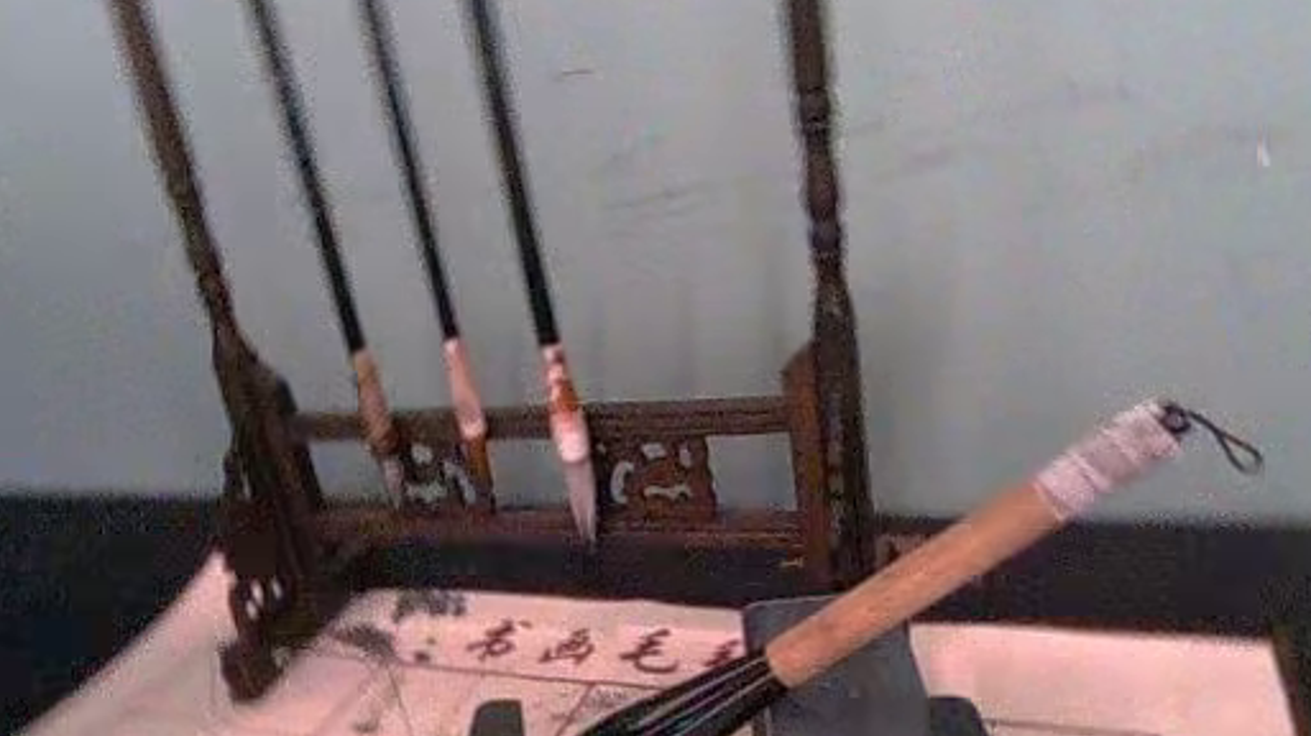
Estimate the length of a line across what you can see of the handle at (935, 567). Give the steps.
Physical span ~ 11.4 cm
Edge pixels: (772, 670), (1173, 419)
Apparent span = sqrt((1173 - 772)**2 + (670 - 419)**2) = 473 px
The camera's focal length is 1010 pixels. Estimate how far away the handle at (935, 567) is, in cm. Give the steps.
Distance from the camera = focal length * physical span / apparent span = 1010 * 11.4 / 473 = 24.3 cm
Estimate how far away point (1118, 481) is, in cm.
23.1
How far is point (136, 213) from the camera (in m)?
0.571
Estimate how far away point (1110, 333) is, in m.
0.417
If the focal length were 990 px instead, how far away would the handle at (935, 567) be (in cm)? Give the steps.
Distance from the camera = focal length * physical span / apparent span = 990 * 11.4 / 473 = 23.9 cm
